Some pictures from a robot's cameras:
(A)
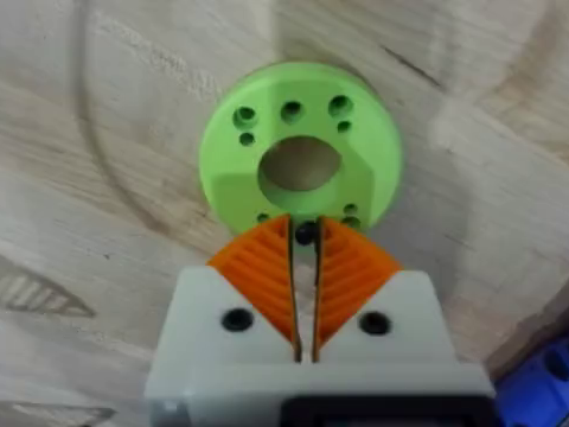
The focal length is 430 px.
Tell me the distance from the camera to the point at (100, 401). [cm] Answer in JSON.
{"estimate_cm": 31.4}

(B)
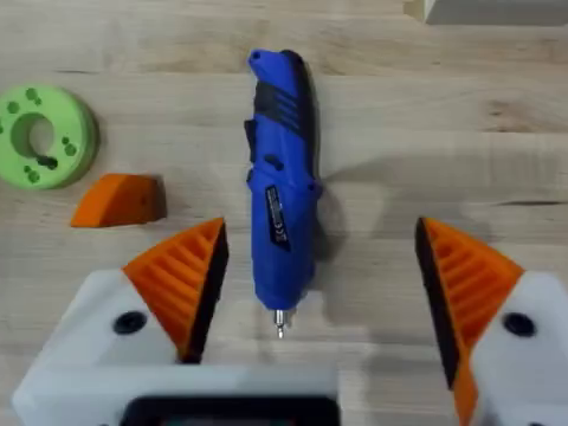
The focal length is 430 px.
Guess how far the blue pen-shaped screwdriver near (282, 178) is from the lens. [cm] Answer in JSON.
{"estimate_cm": 32.7}

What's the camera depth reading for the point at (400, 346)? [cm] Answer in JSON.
{"estimate_cm": 36.0}

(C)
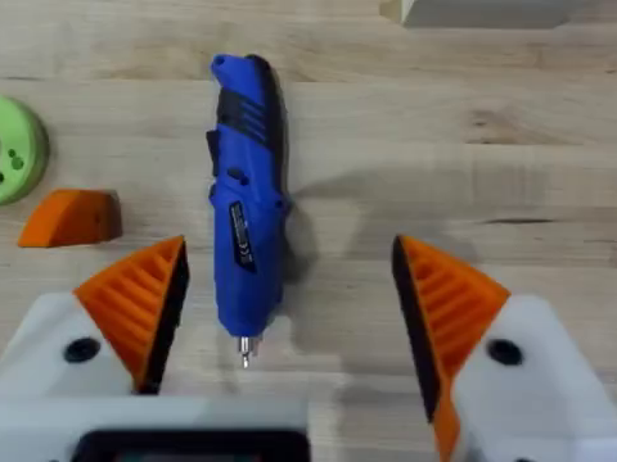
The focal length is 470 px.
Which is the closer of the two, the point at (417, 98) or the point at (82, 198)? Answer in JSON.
{"estimate": "point at (82, 198)"}

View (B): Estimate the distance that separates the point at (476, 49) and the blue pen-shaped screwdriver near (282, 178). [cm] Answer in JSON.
{"estimate_cm": 19.6}

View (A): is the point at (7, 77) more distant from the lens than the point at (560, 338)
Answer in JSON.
{"estimate": false}

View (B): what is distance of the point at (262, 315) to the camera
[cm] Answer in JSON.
{"estimate_cm": 37.3}

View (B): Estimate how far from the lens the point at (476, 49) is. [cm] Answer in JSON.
{"estimate_cm": 34.7}

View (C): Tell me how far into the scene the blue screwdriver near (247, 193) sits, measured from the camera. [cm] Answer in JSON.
{"estimate_cm": 32.4}

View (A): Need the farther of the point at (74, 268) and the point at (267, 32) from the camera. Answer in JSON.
{"estimate": "point at (74, 268)"}

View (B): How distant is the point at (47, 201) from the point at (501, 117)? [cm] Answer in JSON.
{"estimate_cm": 39.4}

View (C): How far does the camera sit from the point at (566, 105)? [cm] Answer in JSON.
{"estimate_cm": 36.7}

